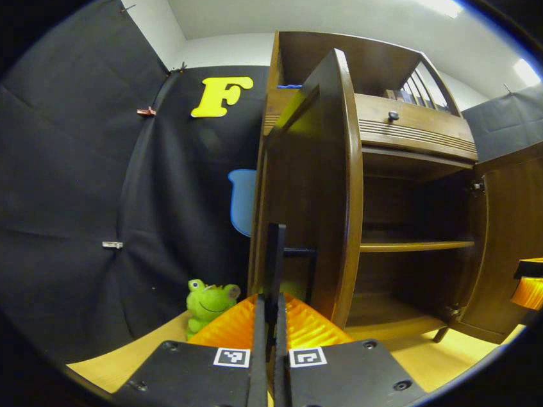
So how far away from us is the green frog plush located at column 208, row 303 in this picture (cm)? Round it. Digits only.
43

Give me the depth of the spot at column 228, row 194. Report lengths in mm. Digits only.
844

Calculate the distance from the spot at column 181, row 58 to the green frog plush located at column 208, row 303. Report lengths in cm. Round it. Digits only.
182

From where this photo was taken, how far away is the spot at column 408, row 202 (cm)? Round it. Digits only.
68

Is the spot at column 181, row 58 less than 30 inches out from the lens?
No

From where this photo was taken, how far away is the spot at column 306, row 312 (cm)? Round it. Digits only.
11

